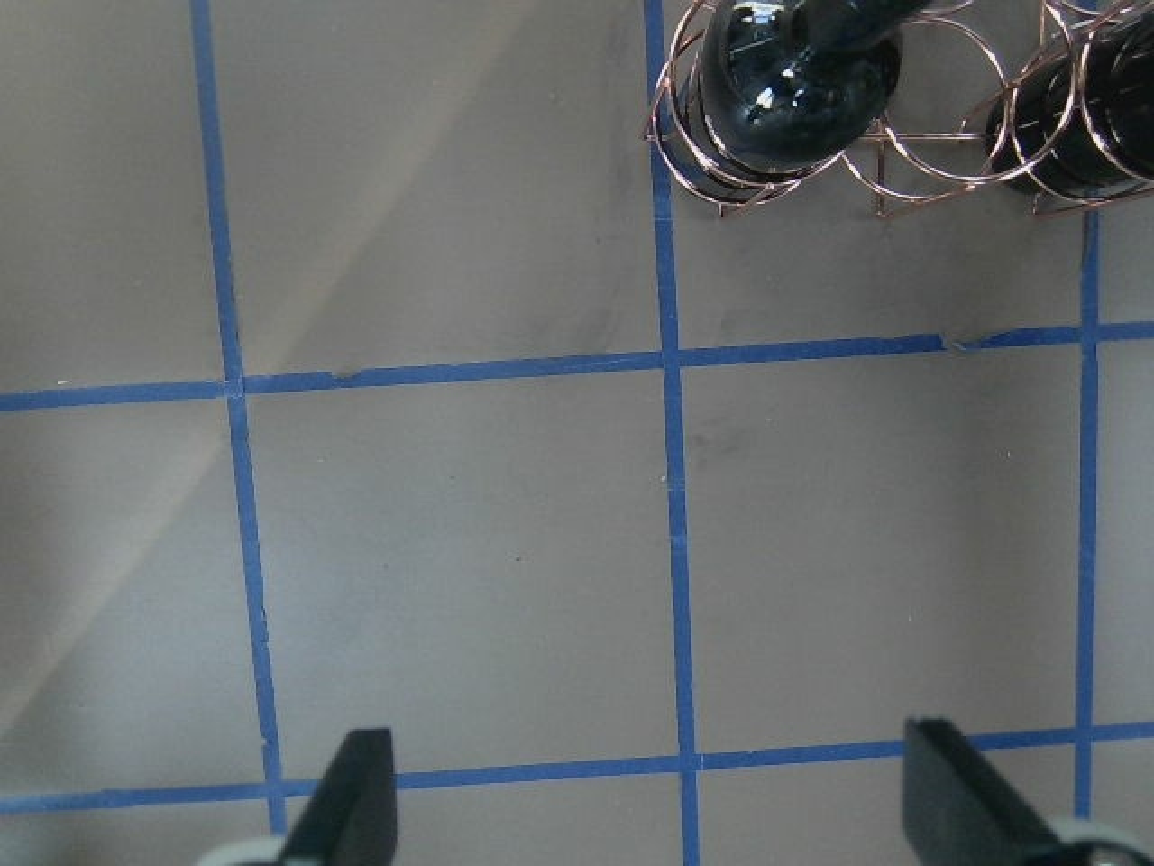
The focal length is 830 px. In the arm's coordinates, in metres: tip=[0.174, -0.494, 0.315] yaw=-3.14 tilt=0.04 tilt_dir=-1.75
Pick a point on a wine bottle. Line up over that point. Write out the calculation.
Wine bottle: at (799, 73)
Going straight down, the gripper lands at: (600, 503)
Gap right in the picture ~ 0.064 m
Gap up in the picture ~ 0.172 m
Picture right, in the arm's axes = (cos(yaw), sin(yaw)) = (cos(-3.14), sin(-3.14)) = (-1.000, -0.002)
Picture up, in the arm's axes = (-sin(yaw), cos(yaw)) = (0.002, -1.000)
Move = gap right * picture right + gap up * picture up = 0.064 * (-1.000, -0.002) + 0.172 * (0.002, -1.000) = (-0.064, -0.172) m
New position = tip + move = (0.174, -0.494) + (-0.064, -0.172) = (0.110, -0.666) m
Distance to move = sqrt((-0.064)**2 + (-0.172)**2) = 0.184 m
Lined up before the move (within 0.02 m)? 0.184 >= 0.02, so no
